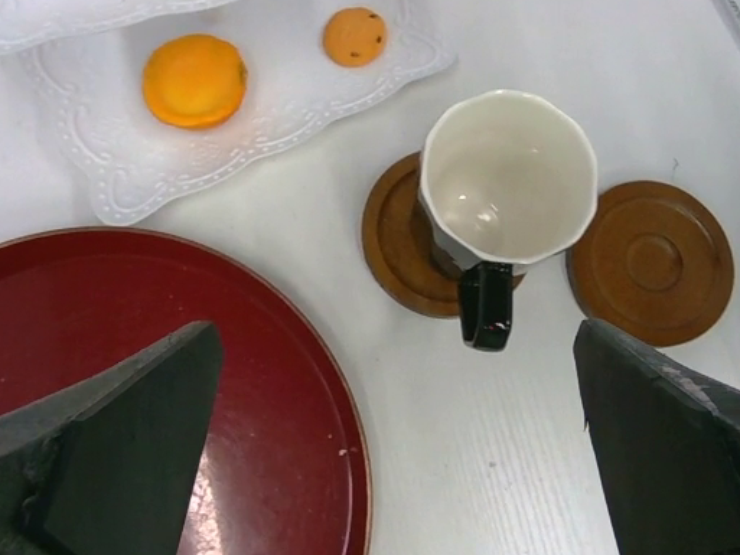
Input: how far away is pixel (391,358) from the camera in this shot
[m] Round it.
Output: Close to 0.38 m.
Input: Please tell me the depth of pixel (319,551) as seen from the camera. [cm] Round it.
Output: Depth: 35 cm.
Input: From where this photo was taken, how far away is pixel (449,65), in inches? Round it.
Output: I'd estimate 16 in.
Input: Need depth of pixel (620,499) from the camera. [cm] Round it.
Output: Looks like 12 cm.
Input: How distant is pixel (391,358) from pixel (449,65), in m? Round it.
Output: Roughly 0.20 m.
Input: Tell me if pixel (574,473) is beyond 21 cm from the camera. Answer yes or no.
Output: Yes.
